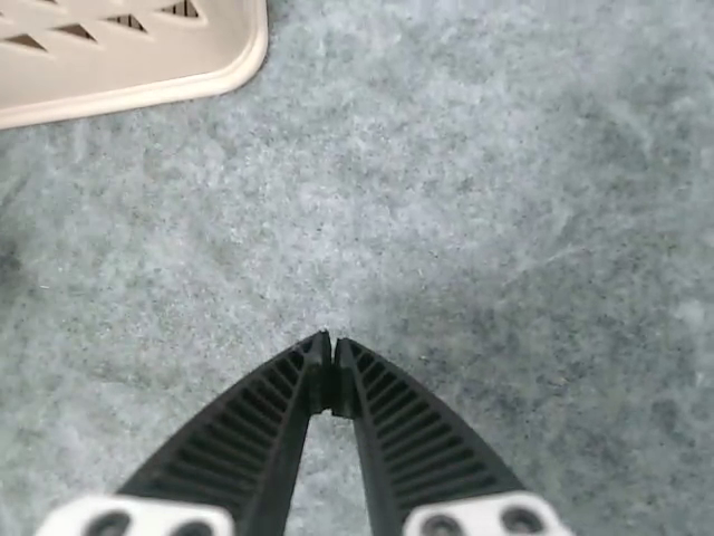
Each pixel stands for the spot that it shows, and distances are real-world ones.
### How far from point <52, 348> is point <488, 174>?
14.8 centimetres

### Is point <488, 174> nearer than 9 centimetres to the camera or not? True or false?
False

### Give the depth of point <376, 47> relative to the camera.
16.6 centimetres

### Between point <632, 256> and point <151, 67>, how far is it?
15.4 centimetres

